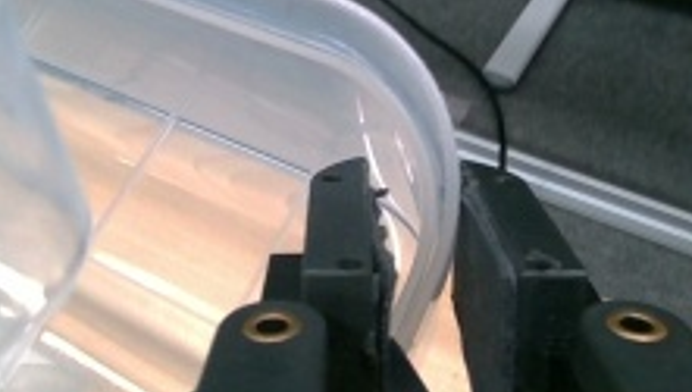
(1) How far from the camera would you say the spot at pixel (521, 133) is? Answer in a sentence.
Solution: The camera is separated from the spot at pixel (521, 133) by 1.23 m.
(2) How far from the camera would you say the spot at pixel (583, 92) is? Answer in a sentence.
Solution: The camera is separated from the spot at pixel (583, 92) by 1.29 m.
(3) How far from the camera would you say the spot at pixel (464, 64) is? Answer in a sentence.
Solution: The camera is separated from the spot at pixel (464, 64) by 1.33 m.
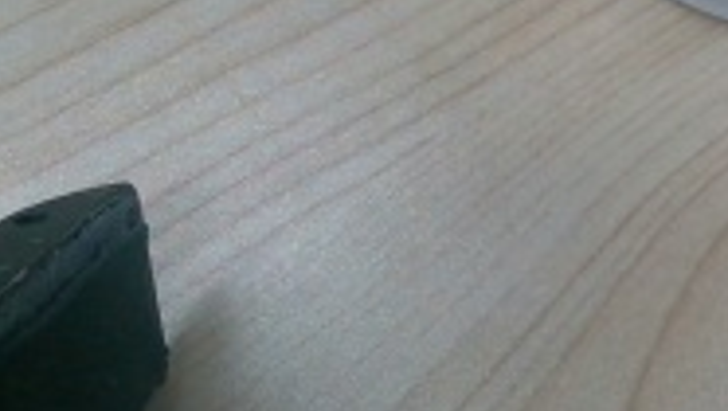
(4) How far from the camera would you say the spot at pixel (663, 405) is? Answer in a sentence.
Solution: The camera is separated from the spot at pixel (663, 405) by 0.09 m.
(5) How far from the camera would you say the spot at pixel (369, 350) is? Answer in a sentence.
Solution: The camera is separated from the spot at pixel (369, 350) by 0.10 m.
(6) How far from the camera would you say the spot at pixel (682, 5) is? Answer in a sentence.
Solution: The camera is separated from the spot at pixel (682, 5) by 0.11 m.
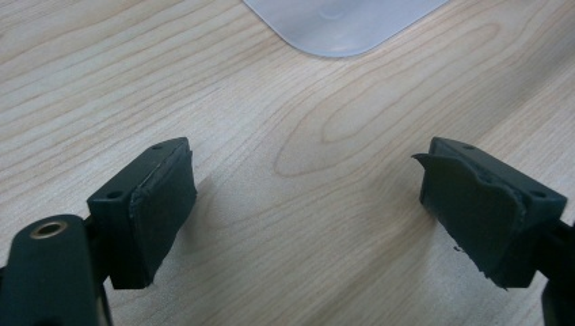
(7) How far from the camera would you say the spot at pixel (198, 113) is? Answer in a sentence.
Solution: The camera is separated from the spot at pixel (198, 113) by 0.12 m.
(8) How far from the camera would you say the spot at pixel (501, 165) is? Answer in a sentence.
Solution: The camera is separated from the spot at pixel (501, 165) by 0.07 m.
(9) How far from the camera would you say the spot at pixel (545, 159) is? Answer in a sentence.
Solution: The camera is separated from the spot at pixel (545, 159) by 0.11 m.
